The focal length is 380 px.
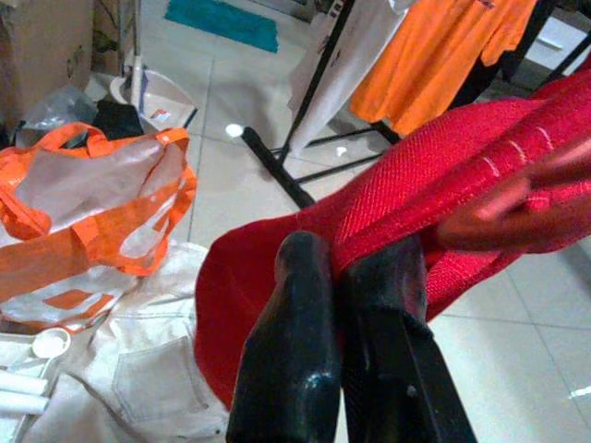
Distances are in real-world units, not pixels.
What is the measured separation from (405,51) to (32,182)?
1085 mm

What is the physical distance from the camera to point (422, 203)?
0.250 ft

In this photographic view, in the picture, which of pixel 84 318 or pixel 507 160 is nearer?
pixel 507 160

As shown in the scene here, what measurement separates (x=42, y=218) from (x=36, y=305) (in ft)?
0.462

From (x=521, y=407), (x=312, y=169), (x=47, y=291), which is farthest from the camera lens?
(x=312, y=169)

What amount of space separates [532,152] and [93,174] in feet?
2.317

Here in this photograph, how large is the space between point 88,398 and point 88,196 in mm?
343

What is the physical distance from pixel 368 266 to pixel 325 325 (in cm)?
1.6

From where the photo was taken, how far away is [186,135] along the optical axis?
2.249ft

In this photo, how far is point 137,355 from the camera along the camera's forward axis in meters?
0.685

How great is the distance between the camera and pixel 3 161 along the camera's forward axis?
536 millimetres

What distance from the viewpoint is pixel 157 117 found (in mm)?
1110

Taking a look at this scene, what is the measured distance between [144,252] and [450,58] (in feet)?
3.518

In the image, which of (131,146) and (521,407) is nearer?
(131,146)

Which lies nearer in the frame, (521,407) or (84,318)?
(84,318)

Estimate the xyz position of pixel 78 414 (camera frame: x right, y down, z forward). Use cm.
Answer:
(-35.8, 31.7, 61.0)

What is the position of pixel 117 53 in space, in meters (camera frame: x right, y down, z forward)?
(-0.527, -0.494, 1.089)

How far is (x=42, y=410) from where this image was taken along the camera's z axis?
59.0 cm

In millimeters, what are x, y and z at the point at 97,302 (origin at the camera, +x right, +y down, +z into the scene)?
(-363, 146, 675)

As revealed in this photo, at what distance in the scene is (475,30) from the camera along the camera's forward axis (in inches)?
43.74

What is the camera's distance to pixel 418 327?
65mm

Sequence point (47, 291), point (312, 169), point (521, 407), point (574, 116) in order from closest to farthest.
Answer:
1. point (574, 116)
2. point (47, 291)
3. point (521, 407)
4. point (312, 169)

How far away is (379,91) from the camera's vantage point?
4.127ft
